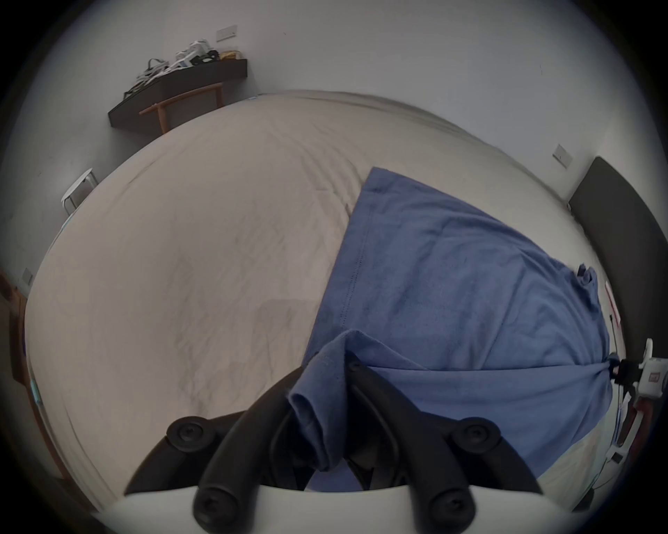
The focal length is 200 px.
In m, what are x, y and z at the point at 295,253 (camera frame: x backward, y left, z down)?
(-0.161, 0.032, -0.012)

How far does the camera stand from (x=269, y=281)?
0.14m

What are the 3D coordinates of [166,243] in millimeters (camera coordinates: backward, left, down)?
(-152, 170, -25)

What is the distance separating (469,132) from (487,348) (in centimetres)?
116.7

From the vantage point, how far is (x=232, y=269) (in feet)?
0.48

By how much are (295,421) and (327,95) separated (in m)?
1.04

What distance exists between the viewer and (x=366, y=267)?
0.16 metres

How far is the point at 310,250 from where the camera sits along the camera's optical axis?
0.541 ft

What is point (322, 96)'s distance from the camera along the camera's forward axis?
0.64 metres

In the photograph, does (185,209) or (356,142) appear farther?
(356,142)

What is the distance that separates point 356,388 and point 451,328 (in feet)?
0.33

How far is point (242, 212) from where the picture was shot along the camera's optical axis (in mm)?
184

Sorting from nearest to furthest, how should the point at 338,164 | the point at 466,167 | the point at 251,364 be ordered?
the point at 251,364
the point at 338,164
the point at 466,167

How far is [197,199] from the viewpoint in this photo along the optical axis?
0.629ft

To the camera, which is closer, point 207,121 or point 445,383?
point 445,383

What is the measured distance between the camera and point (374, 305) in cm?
13.9

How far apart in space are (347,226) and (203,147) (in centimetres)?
34.8

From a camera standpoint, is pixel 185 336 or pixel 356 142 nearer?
pixel 185 336

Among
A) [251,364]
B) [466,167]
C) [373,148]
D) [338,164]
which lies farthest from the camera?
[466,167]

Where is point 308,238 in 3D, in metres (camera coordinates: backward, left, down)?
(-0.172, 0.023, -0.026)

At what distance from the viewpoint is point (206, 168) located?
0.772ft

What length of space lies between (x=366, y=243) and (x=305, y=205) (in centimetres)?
7.7

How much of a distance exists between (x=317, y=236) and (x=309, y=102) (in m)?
0.70
